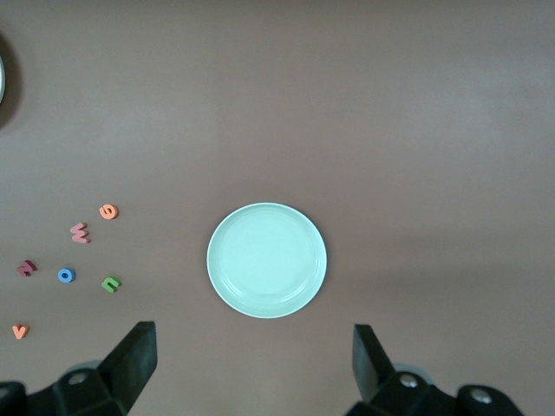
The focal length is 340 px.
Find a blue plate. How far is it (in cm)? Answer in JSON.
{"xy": [266, 260], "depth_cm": 57.8}
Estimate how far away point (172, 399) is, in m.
0.62
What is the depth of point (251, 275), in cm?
58.1
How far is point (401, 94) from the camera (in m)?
0.54
